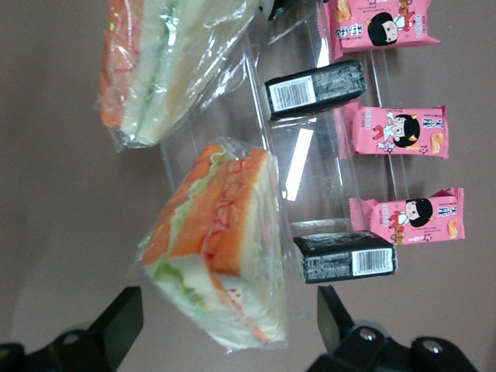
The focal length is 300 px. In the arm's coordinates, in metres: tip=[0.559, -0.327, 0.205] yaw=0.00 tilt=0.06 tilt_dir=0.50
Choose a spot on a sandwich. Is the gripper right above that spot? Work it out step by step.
Sandwich: pixel (212, 247)
Where the gripper would land: (232, 288)
Gap right in the picture ≈ -0.006 m
Gap up in the picture ≈ 0.034 m
Picture right, in the arm's axes = (cos(yaw), sin(yaw)) = (cos(0.00), sin(0.00)) = (1.000, 0.000)
Picture up, in the arm's axes = (-sin(yaw), cos(yaw)) = (0.000, 1.000)
Move = gap right · picture right + gap up · picture up = -0.006 · (1.000, 0.000) + 0.034 · (0.000, 1.000) = (-0.006, 0.034) m
Target = tip + move = (0.559, -0.327) + (-0.006, 0.034) = (0.553, -0.293) m
Distance to move = √((-0.006)² + 0.034²) = 0.035 m
Lined up (within 0.02 m)? 0.035 ≥ 0.02, so no
